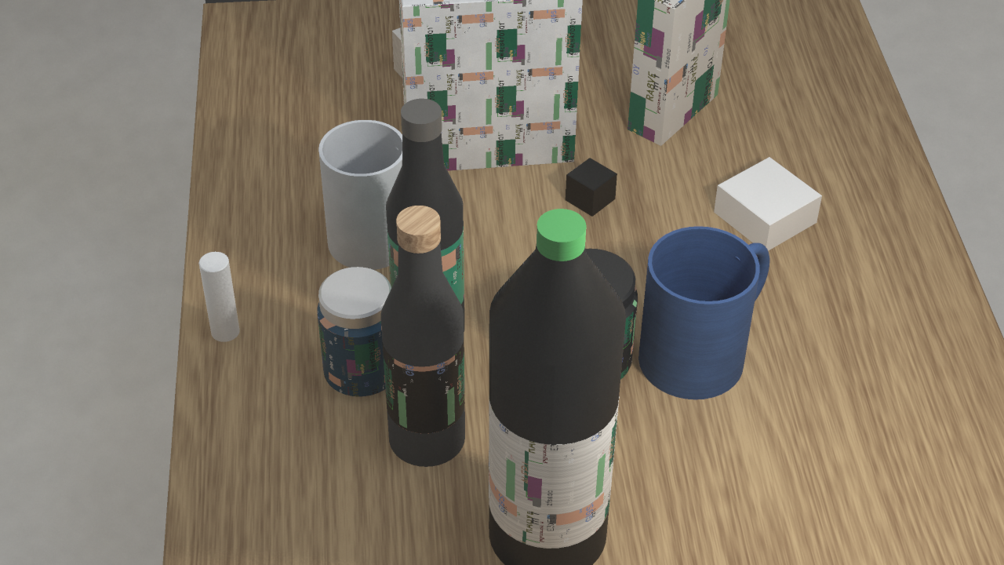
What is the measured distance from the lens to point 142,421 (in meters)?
2.260

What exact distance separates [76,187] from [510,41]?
141.0 cm

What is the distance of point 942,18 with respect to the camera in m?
2.960

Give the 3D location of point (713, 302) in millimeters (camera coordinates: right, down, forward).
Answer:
(160, 15, 1211)

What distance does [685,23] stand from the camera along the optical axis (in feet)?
4.697

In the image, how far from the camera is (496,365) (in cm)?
103.4

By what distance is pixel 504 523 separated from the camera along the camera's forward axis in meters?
1.138

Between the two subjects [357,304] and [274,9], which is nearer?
[357,304]

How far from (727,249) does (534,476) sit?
0.295 metres

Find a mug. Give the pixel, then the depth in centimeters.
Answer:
[359, 193], 132.7 centimeters

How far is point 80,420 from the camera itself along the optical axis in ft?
7.417

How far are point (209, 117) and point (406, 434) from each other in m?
0.471

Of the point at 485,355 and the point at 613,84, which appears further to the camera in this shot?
the point at 613,84

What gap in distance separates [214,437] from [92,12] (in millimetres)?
1882

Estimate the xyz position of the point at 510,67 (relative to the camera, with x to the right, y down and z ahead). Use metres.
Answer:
(0.007, -0.188, 1.407)

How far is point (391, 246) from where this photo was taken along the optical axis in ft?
4.116

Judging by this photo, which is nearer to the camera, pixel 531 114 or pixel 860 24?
pixel 531 114

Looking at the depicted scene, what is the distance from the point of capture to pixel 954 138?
8.905 feet

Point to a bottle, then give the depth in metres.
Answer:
[423, 348], 1.142 metres
